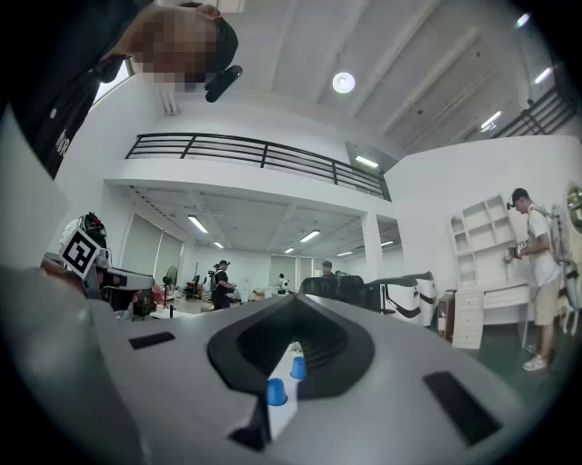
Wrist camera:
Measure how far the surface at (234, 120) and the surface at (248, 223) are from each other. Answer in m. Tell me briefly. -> Looks like 2.75 meters.
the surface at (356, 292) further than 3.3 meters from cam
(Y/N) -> N.
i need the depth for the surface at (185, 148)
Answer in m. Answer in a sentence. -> The surface at (185, 148) sits about 2.00 meters away.
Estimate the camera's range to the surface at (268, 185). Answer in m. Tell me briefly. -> Approximately 2.01 meters.
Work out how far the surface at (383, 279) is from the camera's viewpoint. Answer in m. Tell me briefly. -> Somewhere near 1.61 meters.
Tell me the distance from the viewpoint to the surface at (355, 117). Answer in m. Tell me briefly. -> Around 3.90 meters.
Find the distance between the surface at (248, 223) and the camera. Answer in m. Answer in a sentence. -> It's roughly 3.82 meters from the lens.
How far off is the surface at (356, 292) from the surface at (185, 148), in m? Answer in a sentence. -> I'd say 3.81 meters.
